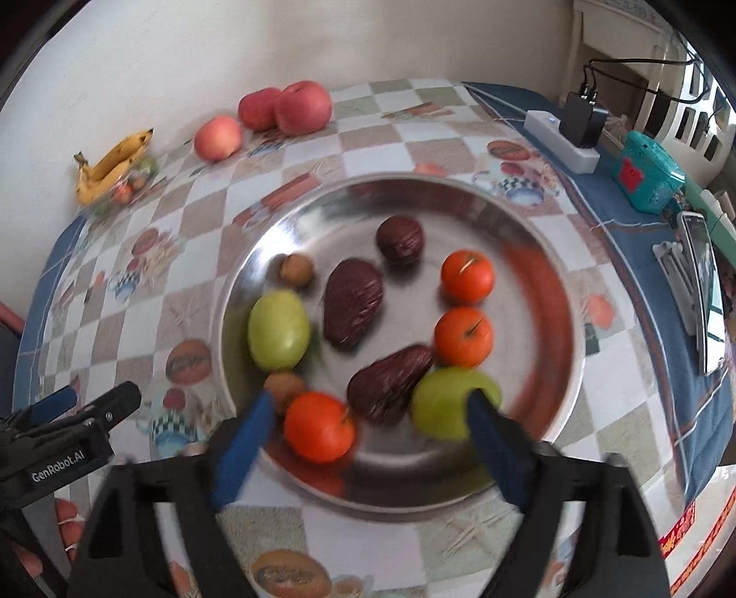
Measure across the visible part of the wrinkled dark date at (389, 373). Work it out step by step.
Physical size ≈ 4.4 cm
Opposite edges: (365, 418), (404, 348)
Size in pixels = √((404 − 365)² + (418 − 348)²) = 80 px
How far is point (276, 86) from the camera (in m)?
0.350
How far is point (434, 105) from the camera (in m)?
0.318
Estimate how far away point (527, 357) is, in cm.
15.8
